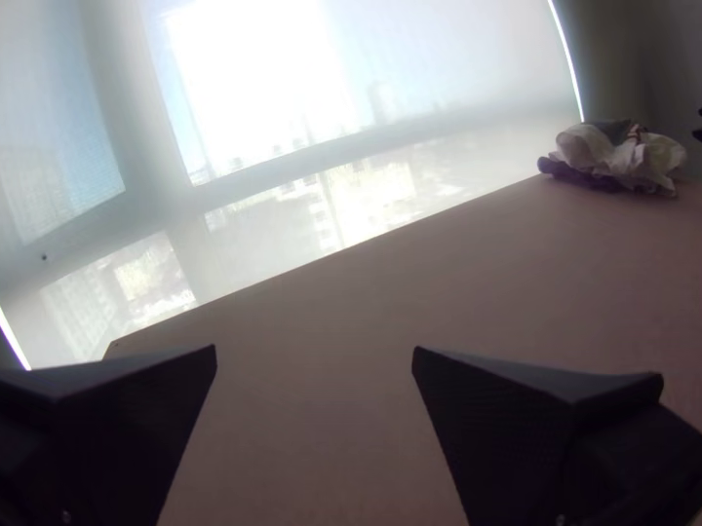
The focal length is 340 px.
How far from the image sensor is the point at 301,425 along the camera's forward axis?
22.3cm

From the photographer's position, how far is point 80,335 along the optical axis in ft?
1.870

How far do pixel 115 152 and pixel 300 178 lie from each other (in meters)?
0.389

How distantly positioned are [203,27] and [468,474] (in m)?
0.762

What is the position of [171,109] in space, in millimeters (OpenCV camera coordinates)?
(-341, -304, 538)

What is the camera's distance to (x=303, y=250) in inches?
28.19

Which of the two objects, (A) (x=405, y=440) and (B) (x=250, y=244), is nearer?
(A) (x=405, y=440)

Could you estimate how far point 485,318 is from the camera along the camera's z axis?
0.283 meters

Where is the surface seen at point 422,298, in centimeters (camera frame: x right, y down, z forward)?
(7.3, 3.6, 33.7)

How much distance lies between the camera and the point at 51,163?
457mm

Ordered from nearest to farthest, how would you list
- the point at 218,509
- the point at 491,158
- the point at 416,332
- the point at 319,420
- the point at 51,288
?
the point at 218,509 < the point at 319,420 < the point at 416,332 < the point at 51,288 < the point at 491,158

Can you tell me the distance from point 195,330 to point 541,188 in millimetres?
620

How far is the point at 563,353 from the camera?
0.706 feet

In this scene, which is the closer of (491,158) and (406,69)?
(406,69)

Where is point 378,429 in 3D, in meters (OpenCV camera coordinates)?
(0.021, 0.111, 0.206)

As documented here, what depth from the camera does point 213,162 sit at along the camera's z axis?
59.9cm

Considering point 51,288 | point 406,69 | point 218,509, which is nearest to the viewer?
point 218,509

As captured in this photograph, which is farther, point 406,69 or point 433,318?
point 406,69

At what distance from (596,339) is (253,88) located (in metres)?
0.678

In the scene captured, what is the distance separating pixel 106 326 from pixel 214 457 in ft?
1.923

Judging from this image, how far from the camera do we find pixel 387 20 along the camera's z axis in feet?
2.102

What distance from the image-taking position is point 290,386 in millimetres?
264

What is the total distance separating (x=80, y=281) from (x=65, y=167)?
247 mm
